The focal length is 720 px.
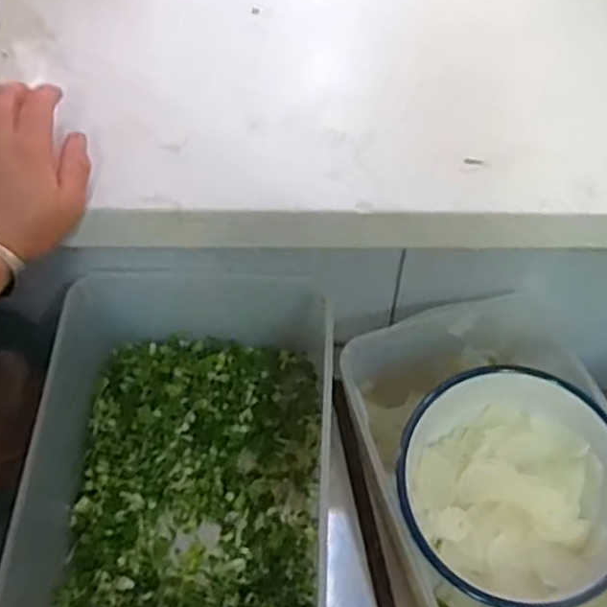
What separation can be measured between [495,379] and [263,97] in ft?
0.963

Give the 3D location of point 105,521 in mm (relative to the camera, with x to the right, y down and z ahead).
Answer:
(-159, 177, 596)

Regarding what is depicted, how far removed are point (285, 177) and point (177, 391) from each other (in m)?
0.228

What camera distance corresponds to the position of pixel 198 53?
1.952 feet

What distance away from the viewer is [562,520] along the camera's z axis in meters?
0.544

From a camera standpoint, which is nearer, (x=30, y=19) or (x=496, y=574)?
(x=496, y=574)

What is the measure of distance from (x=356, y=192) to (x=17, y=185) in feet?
0.729

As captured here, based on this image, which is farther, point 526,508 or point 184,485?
point 184,485

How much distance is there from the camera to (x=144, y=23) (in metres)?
0.613

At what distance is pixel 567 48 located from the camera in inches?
24.34

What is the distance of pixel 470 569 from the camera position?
1.718 feet

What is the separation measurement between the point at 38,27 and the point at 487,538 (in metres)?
0.537

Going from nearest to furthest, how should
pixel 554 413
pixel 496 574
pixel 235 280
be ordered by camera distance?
pixel 496 574 < pixel 554 413 < pixel 235 280

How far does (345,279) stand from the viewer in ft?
2.092

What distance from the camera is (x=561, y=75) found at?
596 millimetres

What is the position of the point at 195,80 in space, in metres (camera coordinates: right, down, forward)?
(-0.084, -0.176, 0.576)

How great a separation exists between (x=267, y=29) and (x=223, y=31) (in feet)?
0.118

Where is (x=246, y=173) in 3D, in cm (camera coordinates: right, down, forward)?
(-4.0, -9.4, 52.1)

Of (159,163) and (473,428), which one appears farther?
(473,428)

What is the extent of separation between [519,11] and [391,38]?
12.7 centimetres

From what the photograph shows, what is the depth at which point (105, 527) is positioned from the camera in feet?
1.953

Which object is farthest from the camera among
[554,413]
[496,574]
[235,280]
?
[235,280]

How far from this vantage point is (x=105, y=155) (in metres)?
0.528
